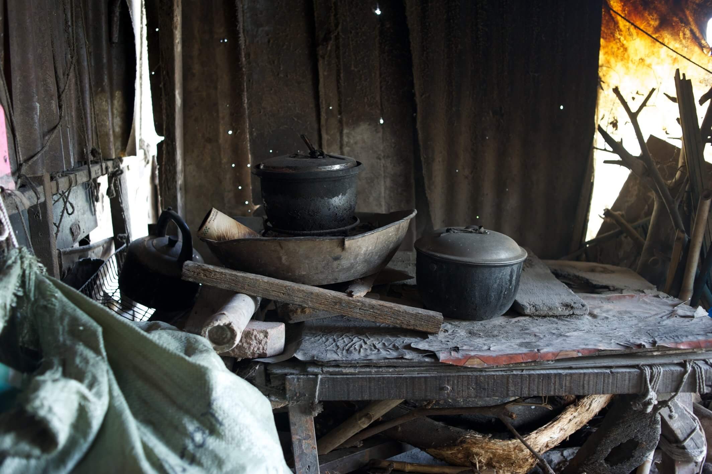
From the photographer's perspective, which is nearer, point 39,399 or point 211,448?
point 39,399

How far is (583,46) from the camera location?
3893 mm

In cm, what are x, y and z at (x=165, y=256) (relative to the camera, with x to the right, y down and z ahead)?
(-94, 10, 268)

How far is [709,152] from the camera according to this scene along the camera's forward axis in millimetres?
3578

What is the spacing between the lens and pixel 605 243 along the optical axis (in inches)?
168

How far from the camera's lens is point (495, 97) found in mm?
3988

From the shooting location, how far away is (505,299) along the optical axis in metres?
2.50

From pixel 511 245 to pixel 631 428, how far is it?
1016mm

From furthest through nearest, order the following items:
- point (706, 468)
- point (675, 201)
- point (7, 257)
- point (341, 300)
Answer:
point (675, 201) → point (706, 468) → point (341, 300) → point (7, 257)

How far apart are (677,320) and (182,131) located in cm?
325

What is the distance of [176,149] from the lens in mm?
3719

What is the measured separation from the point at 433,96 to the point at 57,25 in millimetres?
2453

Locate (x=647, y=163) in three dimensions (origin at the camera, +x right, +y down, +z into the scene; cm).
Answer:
(196, -49, 364)

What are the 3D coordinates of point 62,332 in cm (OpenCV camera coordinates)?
(-66, 22, 122)

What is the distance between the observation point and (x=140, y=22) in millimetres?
4105

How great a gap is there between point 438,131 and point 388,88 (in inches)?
19.1

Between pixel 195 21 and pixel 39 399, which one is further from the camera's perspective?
pixel 195 21

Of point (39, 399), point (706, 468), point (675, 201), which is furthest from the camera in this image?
point (675, 201)

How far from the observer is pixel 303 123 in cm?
396

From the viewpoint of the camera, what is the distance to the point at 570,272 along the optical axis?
141 inches

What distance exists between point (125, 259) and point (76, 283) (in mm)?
335

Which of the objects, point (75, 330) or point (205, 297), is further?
point (205, 297)

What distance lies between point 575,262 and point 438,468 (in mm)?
1826
